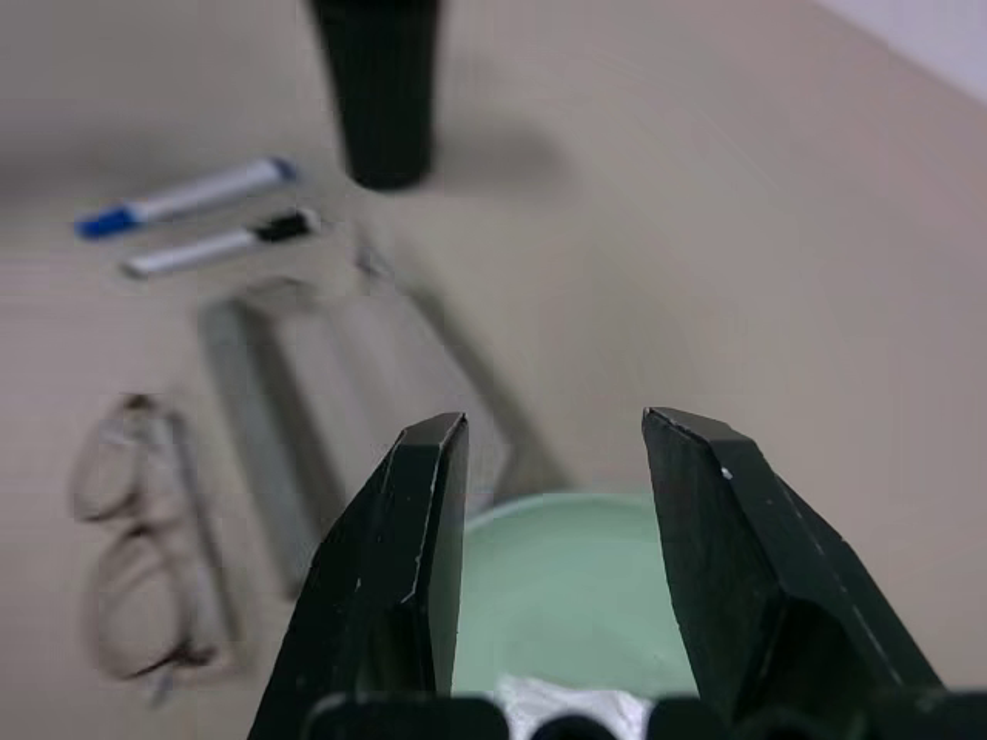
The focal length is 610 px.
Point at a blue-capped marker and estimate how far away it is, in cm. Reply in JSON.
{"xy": [204, 193], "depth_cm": 36.3}
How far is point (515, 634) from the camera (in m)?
0.232
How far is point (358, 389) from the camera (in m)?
0.292
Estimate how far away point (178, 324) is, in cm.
31.4
